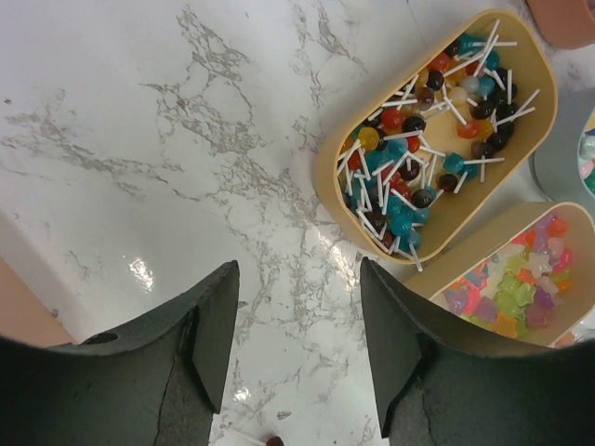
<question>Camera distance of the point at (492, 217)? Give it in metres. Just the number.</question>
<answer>0.308</answer>
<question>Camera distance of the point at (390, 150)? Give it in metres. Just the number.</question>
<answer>0.249</answer>
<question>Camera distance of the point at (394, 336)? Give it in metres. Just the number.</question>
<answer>0.093</answer>
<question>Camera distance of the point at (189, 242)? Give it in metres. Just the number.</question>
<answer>0.233</answer>
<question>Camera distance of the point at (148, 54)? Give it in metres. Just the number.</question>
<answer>0.217</answer>
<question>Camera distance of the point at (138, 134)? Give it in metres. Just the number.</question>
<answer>0.219</answer>
